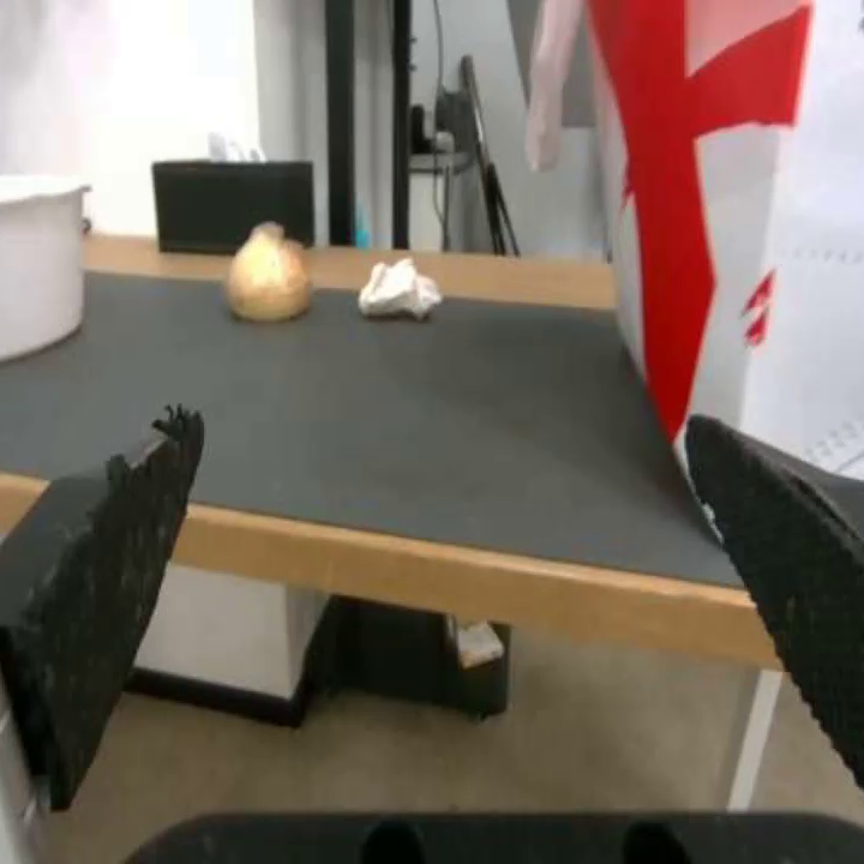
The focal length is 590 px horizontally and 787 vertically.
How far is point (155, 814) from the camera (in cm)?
110.3
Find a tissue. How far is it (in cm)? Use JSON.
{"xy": [400, 288], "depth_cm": 54.4}
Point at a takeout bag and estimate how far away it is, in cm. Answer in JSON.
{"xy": [844, 239], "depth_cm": 21.2}
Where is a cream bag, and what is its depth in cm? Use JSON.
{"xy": [268, 276], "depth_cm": 53.7}
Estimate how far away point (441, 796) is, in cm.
113.4
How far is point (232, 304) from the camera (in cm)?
55.1
